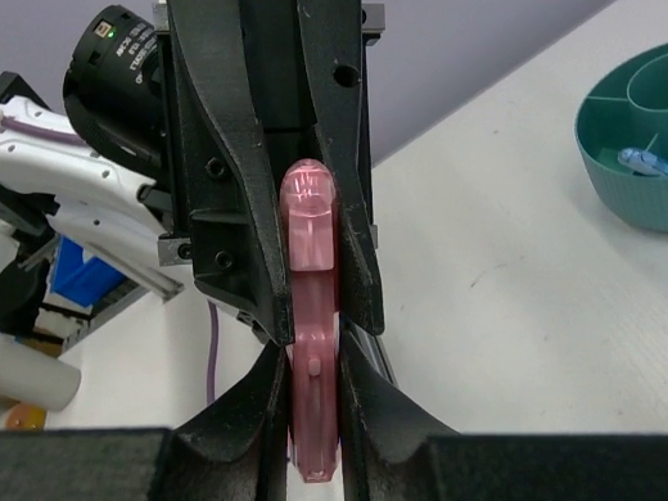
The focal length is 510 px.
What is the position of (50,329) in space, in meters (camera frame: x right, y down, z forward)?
(-1.215, 0.339, 2.109)

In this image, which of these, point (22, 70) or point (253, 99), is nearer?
point (253, 99)

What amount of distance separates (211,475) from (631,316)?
463 mm

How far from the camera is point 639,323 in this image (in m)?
0.418

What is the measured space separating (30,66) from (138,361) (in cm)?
43.8

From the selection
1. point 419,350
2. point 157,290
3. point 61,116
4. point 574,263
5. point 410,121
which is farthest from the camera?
point 157,290

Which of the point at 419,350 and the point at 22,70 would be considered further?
the point at 22,70

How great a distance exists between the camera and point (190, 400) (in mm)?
663

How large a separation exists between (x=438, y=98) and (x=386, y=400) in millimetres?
698

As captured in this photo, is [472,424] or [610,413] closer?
[610,413]

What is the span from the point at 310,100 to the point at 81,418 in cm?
80.8

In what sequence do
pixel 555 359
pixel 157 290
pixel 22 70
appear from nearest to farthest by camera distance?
pixel 555 359 → pixel 22 70 → pixel 157 290

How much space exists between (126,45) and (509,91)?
0.543 meters

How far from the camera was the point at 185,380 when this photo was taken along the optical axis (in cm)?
69.1

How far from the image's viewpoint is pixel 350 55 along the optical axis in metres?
0.152

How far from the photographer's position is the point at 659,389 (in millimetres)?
383

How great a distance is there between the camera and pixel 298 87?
0.512 feet

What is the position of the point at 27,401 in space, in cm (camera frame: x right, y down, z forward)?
(-49.7, 24.5, 79.0)

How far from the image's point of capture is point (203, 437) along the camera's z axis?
0.073 m

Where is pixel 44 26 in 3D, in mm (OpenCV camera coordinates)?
(-333, -257, 575)

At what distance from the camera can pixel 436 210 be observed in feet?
2.019

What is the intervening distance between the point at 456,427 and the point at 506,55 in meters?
0.515

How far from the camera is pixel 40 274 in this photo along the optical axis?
1715 millimetres
